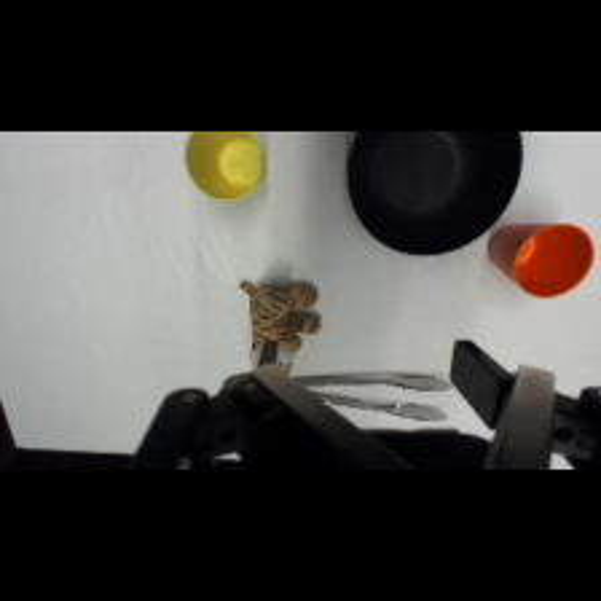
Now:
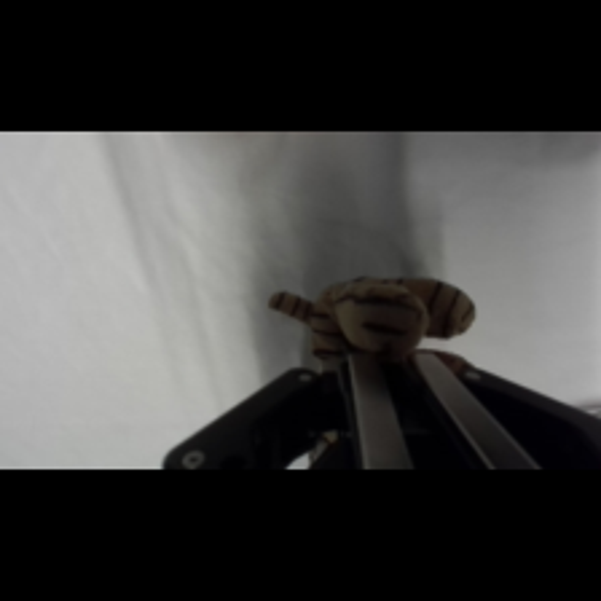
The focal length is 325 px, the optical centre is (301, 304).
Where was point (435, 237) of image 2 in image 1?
[329, 278]
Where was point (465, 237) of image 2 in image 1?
[342, 281]
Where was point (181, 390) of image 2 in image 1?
[189, 326]
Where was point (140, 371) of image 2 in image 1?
[170, 312]
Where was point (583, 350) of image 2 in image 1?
[390, 344]
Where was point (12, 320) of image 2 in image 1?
[106, 272]
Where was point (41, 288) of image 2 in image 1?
[126, 260]
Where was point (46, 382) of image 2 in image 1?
[117, 308]
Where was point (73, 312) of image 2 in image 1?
[141, 275]
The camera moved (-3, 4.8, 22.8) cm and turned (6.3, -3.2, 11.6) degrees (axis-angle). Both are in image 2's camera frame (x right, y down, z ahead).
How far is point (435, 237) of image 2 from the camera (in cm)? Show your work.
In image 1: (329, 278)
Lens distortion: small
Without the rotation = (329, 278) rotated by (-6.3, 3.2, -11.6) degrees = (345, 307)
Disparity in x = 345 − 435 = -90 px
Pixels from centre = 345 − 301 = 44 px
Depth = (focal length × move right − pixels from centre × move ahead) ÷ disparity = (325 × (-3) − 44 × 22.8) ÷ (-90) = (-975 − 1003.2) ÷ (-90) = -1978.2 ÷ (-90) = 22.0 cm
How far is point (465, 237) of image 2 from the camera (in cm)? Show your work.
In image 1: (342, 281)
Lens distortion: small
Without the rotation = (342, 281) rotated by (-6.3, 3.2, -11.6) degrees = (358, 307)
Disparity in x = 358 − 465 = -107 px
Pixels from centre = 358 − 301 = 57 px
Depth = (focal length × move right − pixels from centre × move ahead) ÷ disparity = (325 × (-3) − 57 × 22.8) ÷ (-107) = (-975 − 1299.6) ÷ (-107) = -2274.6 ÷ (-107) = 21.3 cm
